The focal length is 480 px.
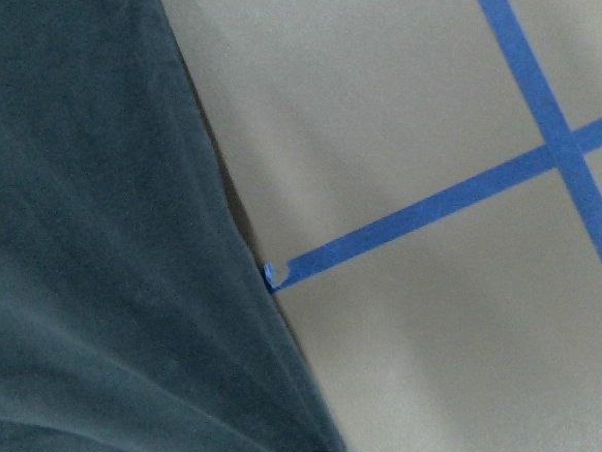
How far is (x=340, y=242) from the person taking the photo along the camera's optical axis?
0.200 meters

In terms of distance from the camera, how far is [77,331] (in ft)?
0.630

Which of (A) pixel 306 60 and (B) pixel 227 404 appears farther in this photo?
(A) pixel 306 60

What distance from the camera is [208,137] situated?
20.5cm

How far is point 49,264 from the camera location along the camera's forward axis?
7.72 inches

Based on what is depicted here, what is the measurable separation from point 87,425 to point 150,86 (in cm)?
14.4

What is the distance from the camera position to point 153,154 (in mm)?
201

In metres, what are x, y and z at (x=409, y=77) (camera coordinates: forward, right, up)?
(0.193, 0.044, 0.060)

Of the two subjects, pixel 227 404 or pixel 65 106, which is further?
pixel 65 106

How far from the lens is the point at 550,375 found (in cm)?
18.9

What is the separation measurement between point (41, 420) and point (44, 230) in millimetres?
81

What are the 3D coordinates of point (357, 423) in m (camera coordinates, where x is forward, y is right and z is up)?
(0.202, 0.024, -0.083)

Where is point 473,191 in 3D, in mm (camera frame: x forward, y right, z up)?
(190, 68, 14)

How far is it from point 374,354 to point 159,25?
0.167 metres

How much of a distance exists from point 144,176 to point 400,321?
4.83 inches

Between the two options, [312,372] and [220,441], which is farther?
[312,372]

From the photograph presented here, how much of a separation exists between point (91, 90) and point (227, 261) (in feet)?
0.312

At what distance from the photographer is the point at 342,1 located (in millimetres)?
196

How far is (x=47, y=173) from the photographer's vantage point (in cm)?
20.2

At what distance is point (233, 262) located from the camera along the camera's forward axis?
192 millimetres

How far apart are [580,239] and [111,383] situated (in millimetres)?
194
